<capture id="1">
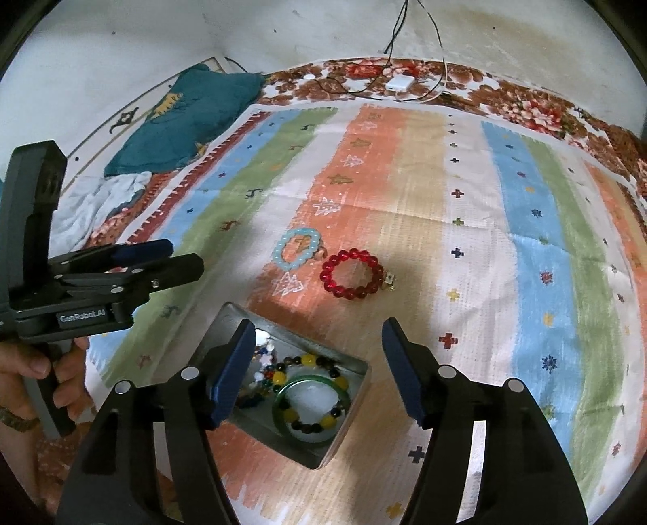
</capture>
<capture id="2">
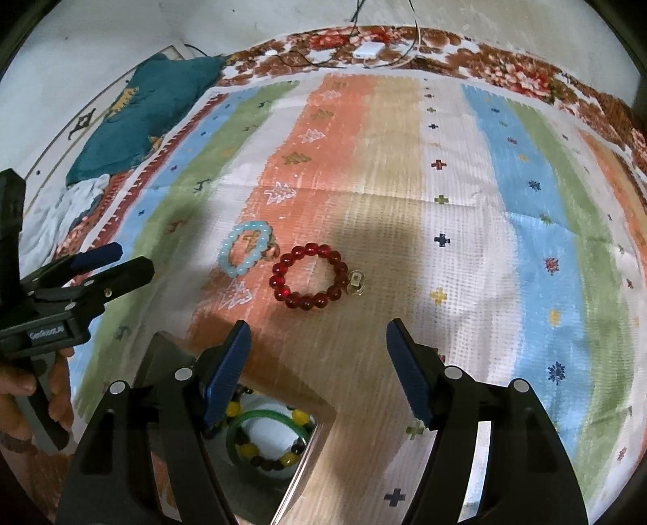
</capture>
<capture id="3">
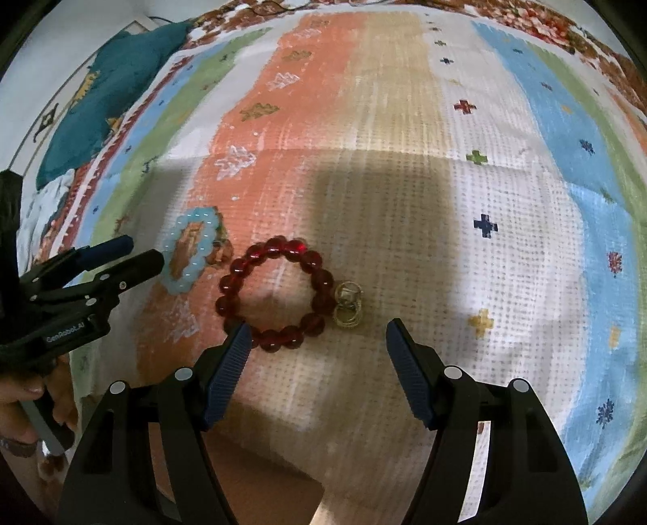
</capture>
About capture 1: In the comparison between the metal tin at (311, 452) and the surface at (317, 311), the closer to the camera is the metal tin at (311, 452).
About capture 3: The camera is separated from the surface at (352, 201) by 15.3cm.
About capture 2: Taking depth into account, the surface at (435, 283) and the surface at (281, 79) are 64.4cm apart.
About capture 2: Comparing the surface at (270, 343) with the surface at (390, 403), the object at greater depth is the surface at (270, 343).
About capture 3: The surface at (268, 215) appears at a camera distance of 16.5cm.
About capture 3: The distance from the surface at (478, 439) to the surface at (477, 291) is 8.3cm.
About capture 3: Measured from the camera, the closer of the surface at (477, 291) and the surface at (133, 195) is the surface at (477, 291).
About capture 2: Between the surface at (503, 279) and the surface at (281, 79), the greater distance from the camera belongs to the surface at (281, 79).
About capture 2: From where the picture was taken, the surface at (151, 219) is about 33.4cm away.
